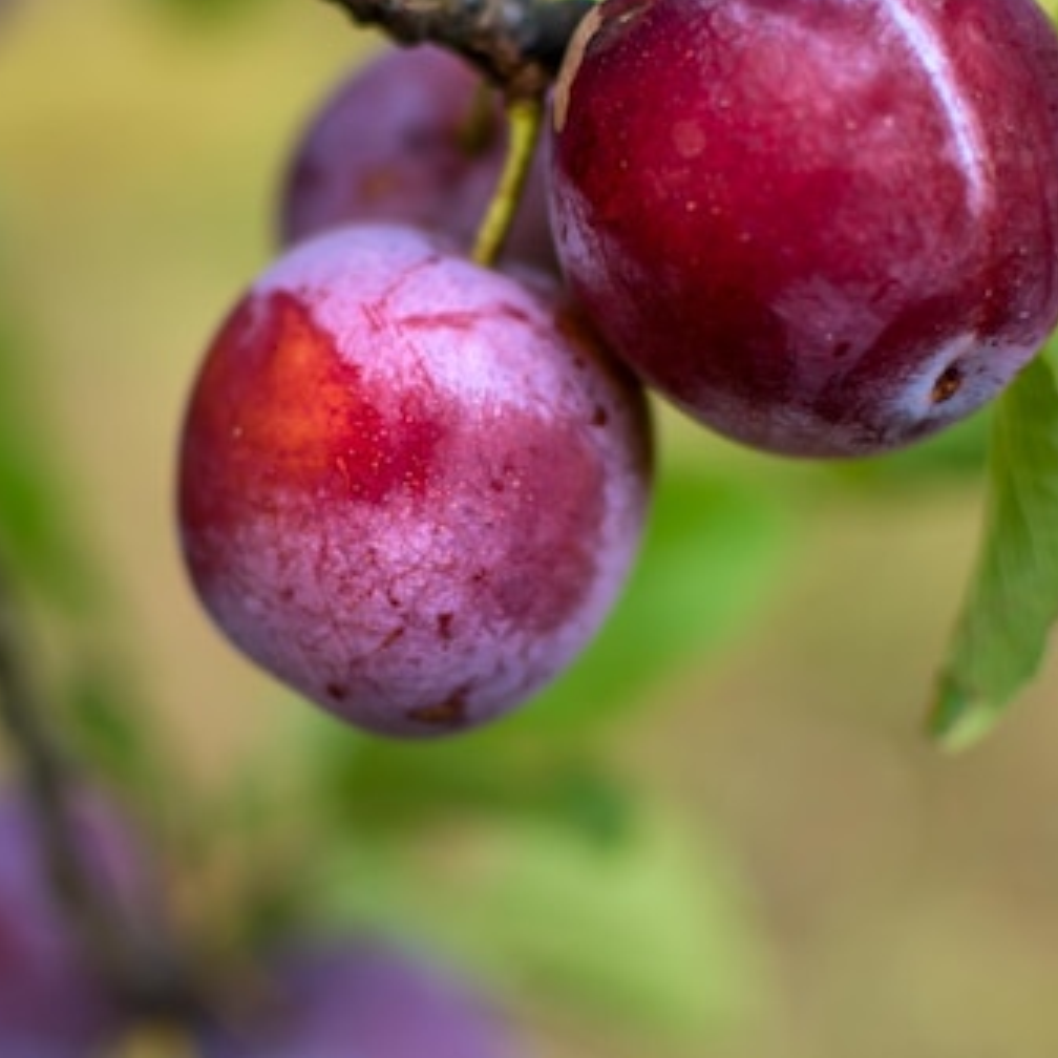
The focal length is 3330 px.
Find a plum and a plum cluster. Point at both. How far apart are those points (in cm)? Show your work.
Plum: pixel (823, 177), depth ≈ 24.5 cm
Plum cluster: pixel (675, 256), depth ≈ 24.9 cm
Gap across the image ≈ 1.2 cm
Depth gap = 24.9 - 24.5 = 0.4 cm
Total distance = √(gap across the image² + depth gap²) = √(1.2² + 0.4²) = 1.3 cm
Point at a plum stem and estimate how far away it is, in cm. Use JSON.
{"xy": [508, 181], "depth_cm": 27.5}
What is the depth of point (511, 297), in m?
0.272
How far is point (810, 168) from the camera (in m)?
0.245
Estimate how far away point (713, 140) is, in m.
0.247
